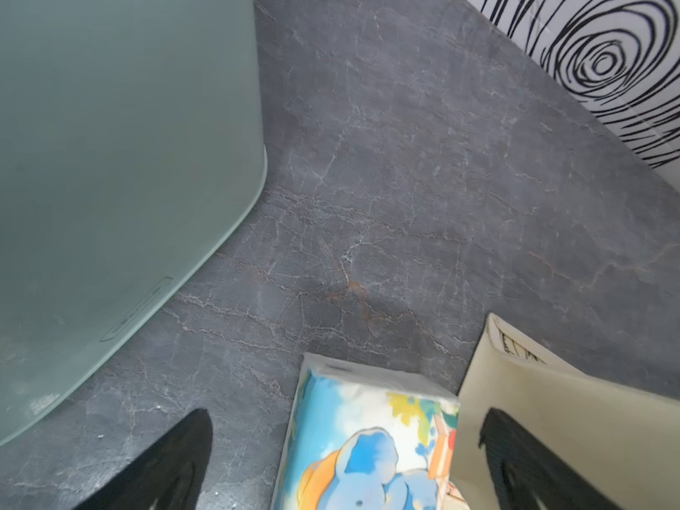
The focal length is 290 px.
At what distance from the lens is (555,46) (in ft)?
0.979

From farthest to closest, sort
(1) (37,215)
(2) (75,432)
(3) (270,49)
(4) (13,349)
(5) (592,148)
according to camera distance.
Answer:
(5) (592,148), (3) (270,49), (2) (75,432), (4) (13,349), (1) (37,215)

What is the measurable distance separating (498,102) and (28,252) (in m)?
0.332

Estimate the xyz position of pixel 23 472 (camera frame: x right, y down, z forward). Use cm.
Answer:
(-17.1, 11.0, 15.8)

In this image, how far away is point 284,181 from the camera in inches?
8.34

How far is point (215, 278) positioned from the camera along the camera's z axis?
192mm

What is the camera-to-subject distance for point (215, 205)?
0.463 feet

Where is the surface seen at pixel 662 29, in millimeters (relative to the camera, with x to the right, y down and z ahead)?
(293, -191, 251)

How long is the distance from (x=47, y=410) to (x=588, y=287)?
407 millimetres

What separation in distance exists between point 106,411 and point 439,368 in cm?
22.1

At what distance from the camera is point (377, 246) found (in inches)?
8.74

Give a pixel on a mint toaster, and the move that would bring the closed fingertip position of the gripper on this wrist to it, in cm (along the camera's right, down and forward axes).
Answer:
[76, 198], offset (-6.6, -6.4, -2.5)

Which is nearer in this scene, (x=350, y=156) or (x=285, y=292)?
(x=285, y=292)

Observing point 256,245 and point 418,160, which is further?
point 418,160

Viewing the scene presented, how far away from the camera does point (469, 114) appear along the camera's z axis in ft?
0.855

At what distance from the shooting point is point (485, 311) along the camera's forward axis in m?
0.237

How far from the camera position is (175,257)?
14.1 centimetres

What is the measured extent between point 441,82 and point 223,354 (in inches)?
10.87
